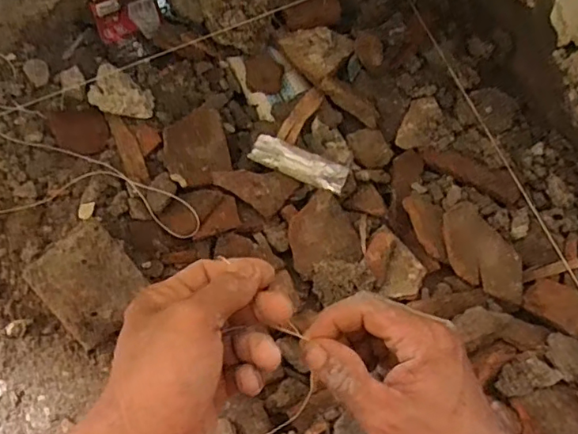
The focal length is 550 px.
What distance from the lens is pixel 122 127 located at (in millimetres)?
544

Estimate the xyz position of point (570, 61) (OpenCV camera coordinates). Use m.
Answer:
(0.259, -0.143, 0.503)

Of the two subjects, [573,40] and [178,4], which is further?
[178,4]

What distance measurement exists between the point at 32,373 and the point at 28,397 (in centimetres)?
2.0

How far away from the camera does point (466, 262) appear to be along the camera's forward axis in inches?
19.99

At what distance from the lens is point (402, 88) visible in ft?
1.898

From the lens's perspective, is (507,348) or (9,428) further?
(507,348)

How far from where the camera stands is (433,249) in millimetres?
510

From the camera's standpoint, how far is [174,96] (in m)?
0.576

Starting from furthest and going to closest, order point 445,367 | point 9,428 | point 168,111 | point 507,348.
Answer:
1. point 168,111
2. point 507,348
3. point 9,428
4. point 445,367

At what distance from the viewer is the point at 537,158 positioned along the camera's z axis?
55.8 centimetres

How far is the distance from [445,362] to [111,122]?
0.407 metres

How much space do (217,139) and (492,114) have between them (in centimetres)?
28.6

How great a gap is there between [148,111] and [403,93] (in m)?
0.265

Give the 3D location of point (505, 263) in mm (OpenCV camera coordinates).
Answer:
(204, 44, 516)

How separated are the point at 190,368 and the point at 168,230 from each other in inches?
11.53

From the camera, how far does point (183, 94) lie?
0.581 metres

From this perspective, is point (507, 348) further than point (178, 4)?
No

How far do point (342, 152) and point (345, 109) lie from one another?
0.055 m

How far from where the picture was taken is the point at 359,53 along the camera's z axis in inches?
22.71

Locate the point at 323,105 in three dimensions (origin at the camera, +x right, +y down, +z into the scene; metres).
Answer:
(0.035, -0.116, 0.570)

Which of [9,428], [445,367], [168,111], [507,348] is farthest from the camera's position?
[168,111]

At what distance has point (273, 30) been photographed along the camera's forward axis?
58.7cm
